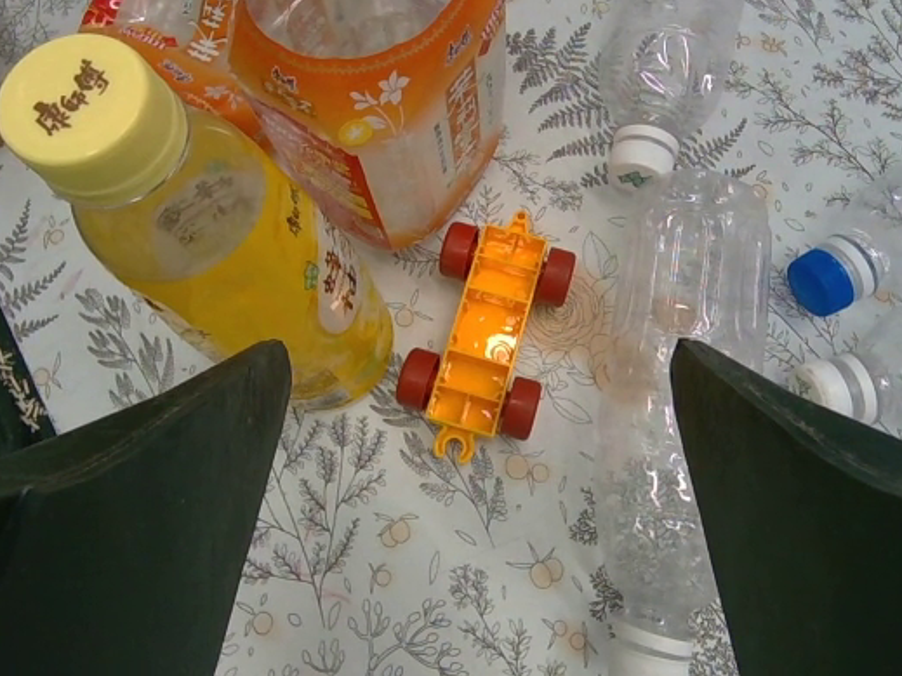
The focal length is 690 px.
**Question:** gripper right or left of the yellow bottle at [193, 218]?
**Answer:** right

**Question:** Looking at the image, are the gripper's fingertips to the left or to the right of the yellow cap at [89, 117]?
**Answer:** right

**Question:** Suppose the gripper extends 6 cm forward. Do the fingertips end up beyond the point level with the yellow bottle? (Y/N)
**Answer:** Y.

